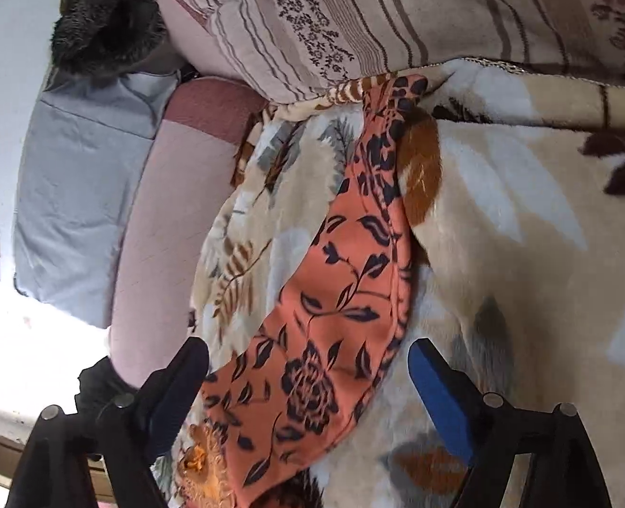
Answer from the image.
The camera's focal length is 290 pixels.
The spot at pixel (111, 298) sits 57.0 cm from the camera.
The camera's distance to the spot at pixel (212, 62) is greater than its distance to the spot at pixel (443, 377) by 34.2 cm.
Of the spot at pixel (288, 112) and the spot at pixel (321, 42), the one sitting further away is the spot at pixel (288, 112).
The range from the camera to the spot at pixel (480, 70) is 13.4 cm.
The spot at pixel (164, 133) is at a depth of 44.9 cm.
